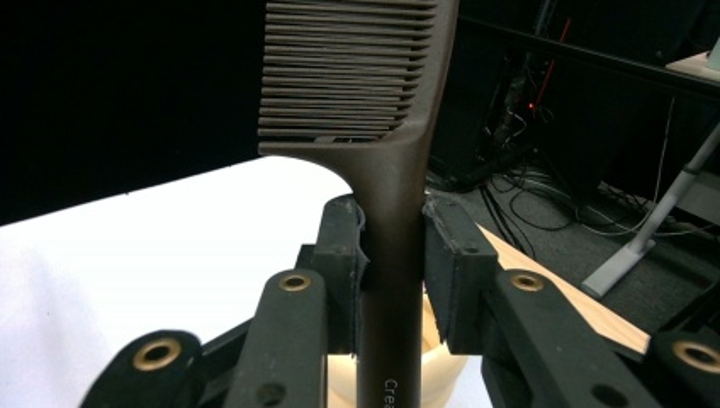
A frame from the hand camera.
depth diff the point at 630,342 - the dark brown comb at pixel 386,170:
0.265 m.
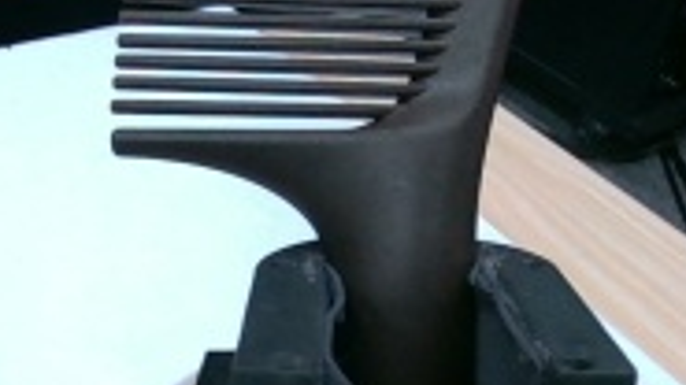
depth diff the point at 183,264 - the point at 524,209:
-0.082 m.
